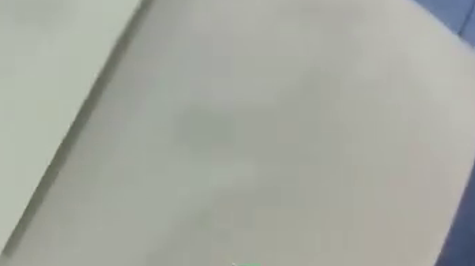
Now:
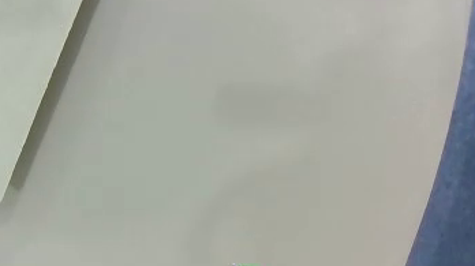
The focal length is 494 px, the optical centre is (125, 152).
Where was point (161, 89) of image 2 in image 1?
[175, 170]
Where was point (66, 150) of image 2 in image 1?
[65, 223]
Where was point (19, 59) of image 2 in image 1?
[29, 125]
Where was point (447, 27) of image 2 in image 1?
[464, 130]
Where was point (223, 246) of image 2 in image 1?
out of view
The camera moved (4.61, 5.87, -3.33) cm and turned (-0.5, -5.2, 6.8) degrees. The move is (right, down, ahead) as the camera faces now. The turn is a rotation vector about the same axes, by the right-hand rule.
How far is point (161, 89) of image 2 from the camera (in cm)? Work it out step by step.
Match in image 1: (175, 170)
Lens distortion: small
With the camera's turn undone = (175, 170) rotated by (0.5, 5.2, -6.8) degrees = (222, 157)
Disparity in y = 157 - 89 = 68 px
Pixels from centre = 157 - 152 = 5 px
Depth = (focal length × move down - pixels from centre × move ahead) / disparity = (494 × 5.87 - 5 × (-3.33)) / 68 = (2899.78 - (-16.65)) / 68 = 2916.43 / 68 = 42.9 cm
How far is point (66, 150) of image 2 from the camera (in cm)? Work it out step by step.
Match in image 1: (65, 223)
Lens distortion: small
With the camera's turn undone = (65, 223) rotated by (0.5, 5.2, -6.8) degrees = (119, 222)
Disparity in y = 222 - 150 = 72 px
Pixels from centre = 222 - 152 = 70 px
Depth = (focal length × move down - pixels from centre × move ahead) / disparity = (494 × 5.87 - 70 × (-3.33)) / 72 = (2899.78 - (-233.1)) / 72 = 3132.88 / 72 = 43.5 cm
